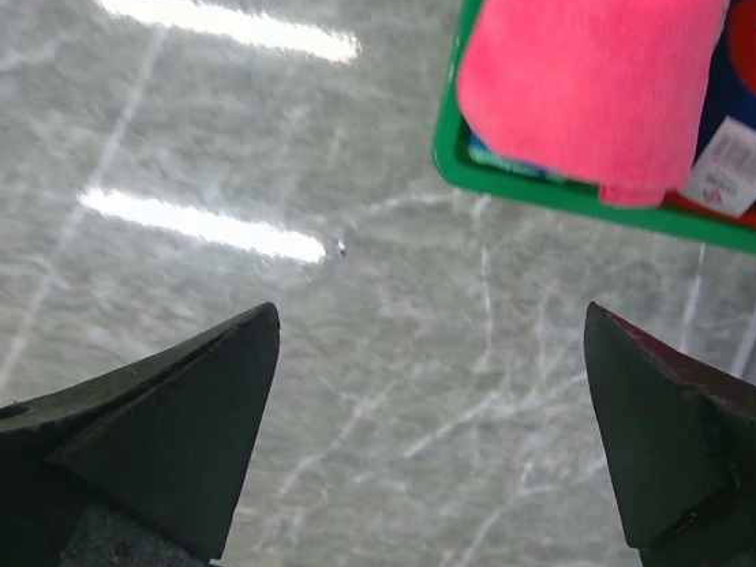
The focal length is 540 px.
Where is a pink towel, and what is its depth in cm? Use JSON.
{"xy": [587, 62], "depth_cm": 19.4}
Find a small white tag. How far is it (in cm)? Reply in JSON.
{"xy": [741, 161], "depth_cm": 23.2}
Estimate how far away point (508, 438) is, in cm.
36.5
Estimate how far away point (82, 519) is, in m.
0.071
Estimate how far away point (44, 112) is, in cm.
33.4
